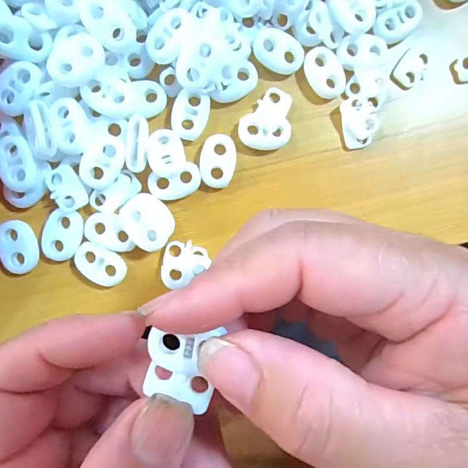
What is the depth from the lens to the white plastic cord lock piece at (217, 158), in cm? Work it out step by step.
Edge pixels: (217, 134), (217, 188)
Actual span parallel to the image plane: about 2.3 cm
Apparent span = 188 - 134 = 54 px
Focal length: about 400 px
Distance from the camera = focal length * actual span / apparent span = 400 * 2.3 / 54 = 17.0 cm
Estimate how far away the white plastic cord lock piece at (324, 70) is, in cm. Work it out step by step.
Edge pixels: (324, 47), (324, 99)
Actual span parallel to the image plane: about 2.2 cm
Apparent span = 99 - 47 = 52 px
Distance from the camera = focal length * actual span / apparent span = 400 * 2.2 / 52 = 16.9 cm
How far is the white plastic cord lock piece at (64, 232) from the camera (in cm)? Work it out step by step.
Edge pixels: (59, 208), (59, 261)
Actual span parallel to the image plane: about 2.2 cm
Apparent span = 261 - 208 = 53 px
Distance from the camera = focal length * actual span / apparent span = 400 * 2.2 / 53 = 16.6 cm
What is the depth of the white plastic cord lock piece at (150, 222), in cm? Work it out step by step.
Edge pixels: (129, 200), (164, 244)
Actual span parallel to the image plane: about 2.4 cm
Apparent span = sqrt((164 - 129)^2 + (244 - 200)^2) = 56 px
Distance from the camera = focal length * actual span / apparent span = 400 * 2.4 / 56 = 17.1 cm
